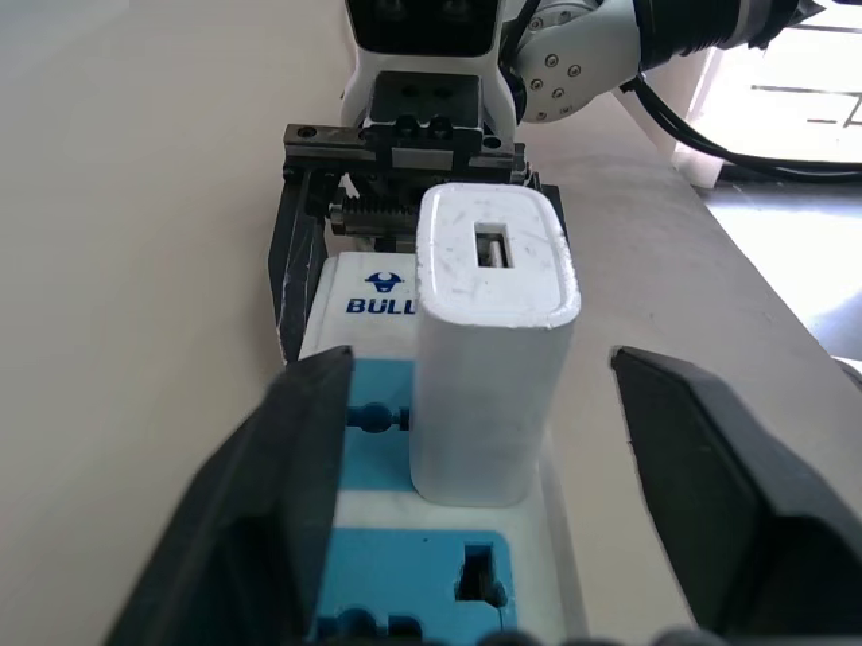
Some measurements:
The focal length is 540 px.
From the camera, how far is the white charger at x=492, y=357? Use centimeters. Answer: About 8.3 centimeters
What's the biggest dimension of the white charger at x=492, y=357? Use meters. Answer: About 0.066 meters
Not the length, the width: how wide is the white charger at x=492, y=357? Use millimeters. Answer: About 24 millimeters
